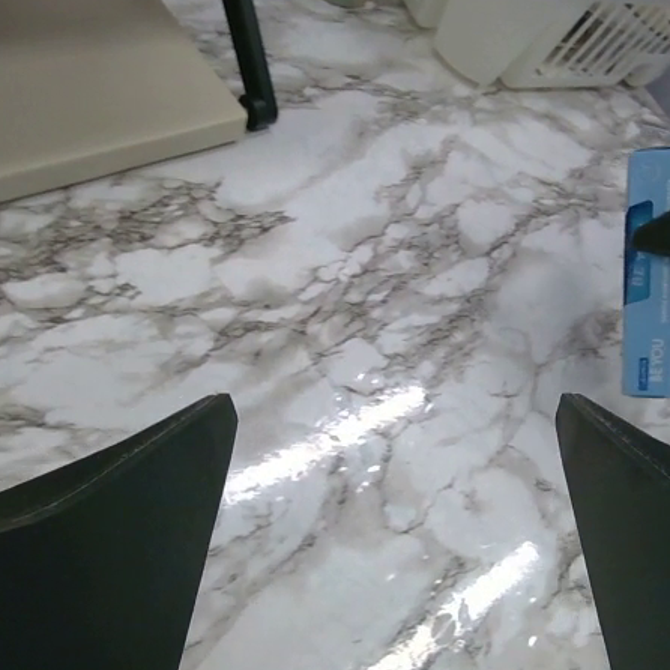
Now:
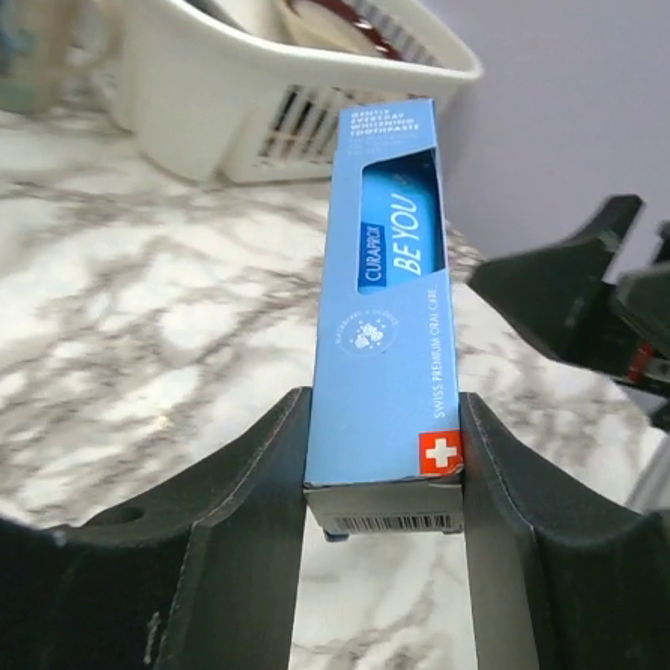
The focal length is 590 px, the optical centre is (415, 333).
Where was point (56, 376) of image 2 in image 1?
[391, 252]
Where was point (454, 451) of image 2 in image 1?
moved
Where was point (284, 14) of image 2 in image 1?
out of view
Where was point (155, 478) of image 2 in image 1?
[462, 346]
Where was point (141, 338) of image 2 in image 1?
[445, 228]
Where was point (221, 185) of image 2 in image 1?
[496, 88]
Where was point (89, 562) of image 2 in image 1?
on the gripper
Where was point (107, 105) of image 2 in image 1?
[409, 2]
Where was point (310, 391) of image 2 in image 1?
moved
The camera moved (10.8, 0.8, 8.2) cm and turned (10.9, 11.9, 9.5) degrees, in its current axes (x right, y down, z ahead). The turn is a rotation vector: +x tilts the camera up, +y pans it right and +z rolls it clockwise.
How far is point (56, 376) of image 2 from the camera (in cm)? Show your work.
Match in image 1: (391, 252)
Lens distortion: small
Without the rotation = (391, 252) rotated by (-10.9, -11.9, -9.5) degrees = (262, 379)
Parallax in x = 262 - 56 = 206 px
Pixels from centre = 262 - 415 = -153 px
Depth = (focal length * move right - pixels from centre * move ahead) / parallax = (590 * 10.8 - (-153) * 8.2) / 206 = (6372 - (-1254.6)) / 206 = 7626.6 / 206 = 37.0 cm
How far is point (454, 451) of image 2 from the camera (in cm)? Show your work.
Match in image 1: it moved, so can't triangulate
Estimated depth ~ 12.9 cm
